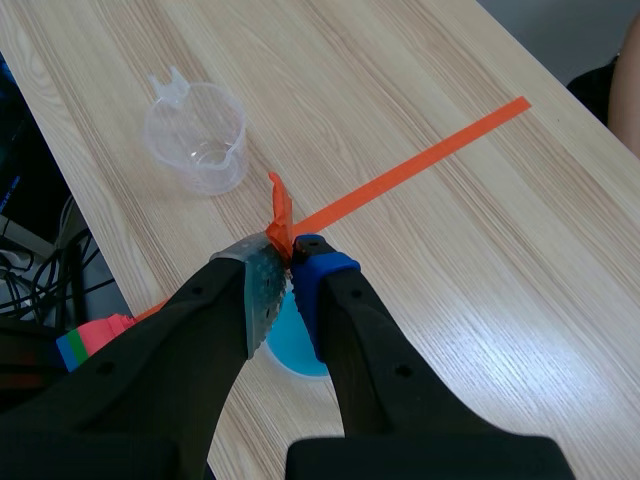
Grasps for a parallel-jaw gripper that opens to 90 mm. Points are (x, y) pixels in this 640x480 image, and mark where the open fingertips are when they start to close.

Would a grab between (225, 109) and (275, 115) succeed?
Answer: No

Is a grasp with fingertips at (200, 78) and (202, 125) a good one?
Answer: Yes

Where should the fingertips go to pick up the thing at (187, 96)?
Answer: [[135, 162], [186, 158]]

